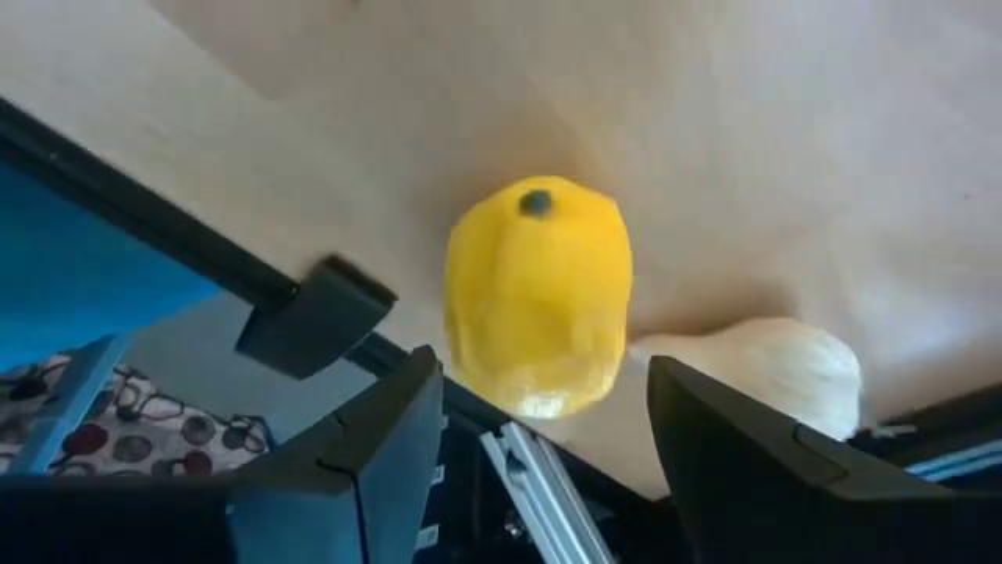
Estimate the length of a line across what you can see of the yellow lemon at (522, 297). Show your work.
Real size ~ 4.1 cm
Opposite edges: (445, 297), (630, 297)
Apparent size = 630 - 445 = 185 px
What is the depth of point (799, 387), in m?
0.141
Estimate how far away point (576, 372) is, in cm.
11.1
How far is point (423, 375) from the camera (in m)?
0.090
